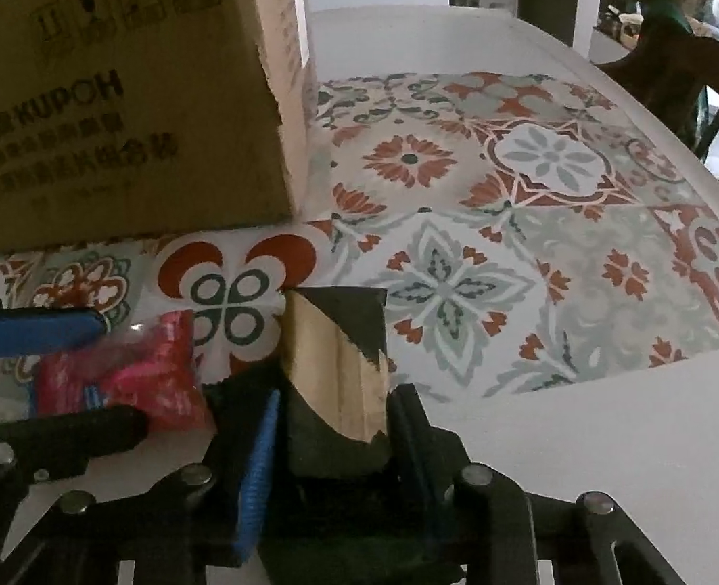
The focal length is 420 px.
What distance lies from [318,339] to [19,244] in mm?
214

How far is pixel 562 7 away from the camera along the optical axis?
200.7 centimetres

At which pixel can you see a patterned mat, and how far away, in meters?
[532, 224], 0.190 meters

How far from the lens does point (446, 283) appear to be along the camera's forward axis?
16.9 cm

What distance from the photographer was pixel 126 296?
0.572 ft

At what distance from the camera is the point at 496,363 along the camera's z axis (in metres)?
0.144

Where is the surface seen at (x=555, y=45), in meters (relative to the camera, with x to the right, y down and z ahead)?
(0.226, -0.275, 0.373)

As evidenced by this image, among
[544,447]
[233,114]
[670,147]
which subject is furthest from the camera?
[670,147]

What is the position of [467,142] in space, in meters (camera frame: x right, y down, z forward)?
(0.067, -0.091, 0.239)

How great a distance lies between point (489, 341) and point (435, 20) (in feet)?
1.520

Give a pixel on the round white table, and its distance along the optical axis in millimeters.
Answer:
(634, 461), 114 millimeters

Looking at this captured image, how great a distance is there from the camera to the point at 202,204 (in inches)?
7.20

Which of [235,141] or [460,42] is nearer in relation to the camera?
[235,141]

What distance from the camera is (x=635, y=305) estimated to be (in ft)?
0.507

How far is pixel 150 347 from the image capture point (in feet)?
0.431

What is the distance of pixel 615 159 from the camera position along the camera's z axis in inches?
8.91

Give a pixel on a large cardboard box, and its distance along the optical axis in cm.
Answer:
(126, 102), 13.6 cm

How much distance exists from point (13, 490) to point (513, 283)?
0.614ft

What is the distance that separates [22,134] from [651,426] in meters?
0.293

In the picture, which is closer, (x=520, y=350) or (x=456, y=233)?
(x=520, y=350)
